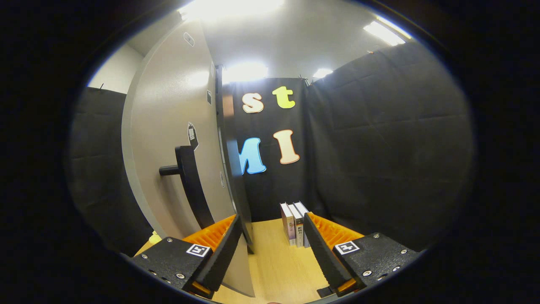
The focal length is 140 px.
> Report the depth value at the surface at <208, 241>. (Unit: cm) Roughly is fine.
8
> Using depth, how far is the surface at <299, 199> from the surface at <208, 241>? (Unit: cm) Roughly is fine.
93
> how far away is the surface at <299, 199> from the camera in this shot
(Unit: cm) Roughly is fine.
93
